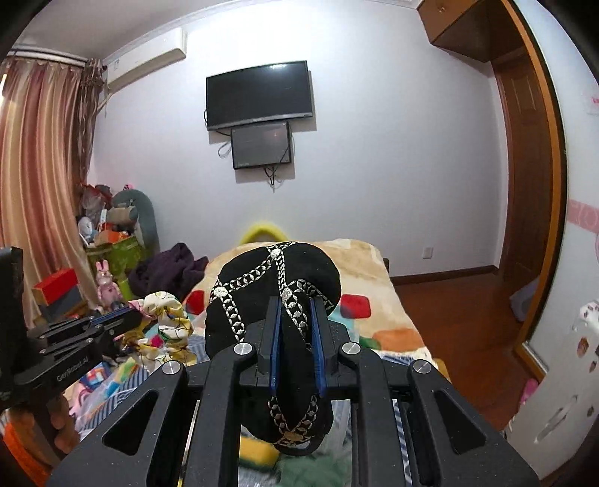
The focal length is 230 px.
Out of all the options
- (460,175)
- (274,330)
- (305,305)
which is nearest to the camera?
(274,330)

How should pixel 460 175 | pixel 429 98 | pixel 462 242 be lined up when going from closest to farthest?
pixel 429 98 < pixel 460 175 < pixel 462 242

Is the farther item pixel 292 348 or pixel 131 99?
pixel 131 99

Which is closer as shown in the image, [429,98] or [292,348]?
[292,348]

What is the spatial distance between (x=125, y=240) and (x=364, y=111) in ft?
6.293

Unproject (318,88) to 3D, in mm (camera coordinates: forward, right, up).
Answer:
(1295, 177, 1085)

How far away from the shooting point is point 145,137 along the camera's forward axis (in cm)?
144.1

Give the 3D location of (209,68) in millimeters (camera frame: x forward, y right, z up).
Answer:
(1259, -619, 1346)

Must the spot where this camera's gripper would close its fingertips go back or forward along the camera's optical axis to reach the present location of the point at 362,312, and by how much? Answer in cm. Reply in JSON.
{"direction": "forward", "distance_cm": 44.6}

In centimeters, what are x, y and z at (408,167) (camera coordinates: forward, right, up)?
(142.8, 82.4, 58.0)

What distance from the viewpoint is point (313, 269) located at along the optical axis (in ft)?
0.451

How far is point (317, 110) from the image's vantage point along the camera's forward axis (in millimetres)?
1348

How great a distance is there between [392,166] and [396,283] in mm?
898

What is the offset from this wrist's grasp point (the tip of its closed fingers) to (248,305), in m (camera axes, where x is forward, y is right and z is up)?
(0.008, -0.028, 0.002)

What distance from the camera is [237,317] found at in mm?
134

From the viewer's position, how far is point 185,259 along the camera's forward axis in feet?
2.903

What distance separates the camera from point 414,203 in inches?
59.33

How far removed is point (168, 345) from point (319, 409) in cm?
15.8

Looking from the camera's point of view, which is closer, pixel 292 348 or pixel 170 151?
pixel 292 348

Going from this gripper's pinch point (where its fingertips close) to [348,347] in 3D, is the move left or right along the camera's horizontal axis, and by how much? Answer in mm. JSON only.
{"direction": "right", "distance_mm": 20}

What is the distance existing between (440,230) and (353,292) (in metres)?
1.355

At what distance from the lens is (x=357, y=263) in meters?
0.818

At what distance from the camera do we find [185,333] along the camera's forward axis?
185 mm

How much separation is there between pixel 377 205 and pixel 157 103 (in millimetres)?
1897

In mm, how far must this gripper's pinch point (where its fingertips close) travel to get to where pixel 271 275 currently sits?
28

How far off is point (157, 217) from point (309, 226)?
121.5cm

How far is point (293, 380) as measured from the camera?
0.319ft
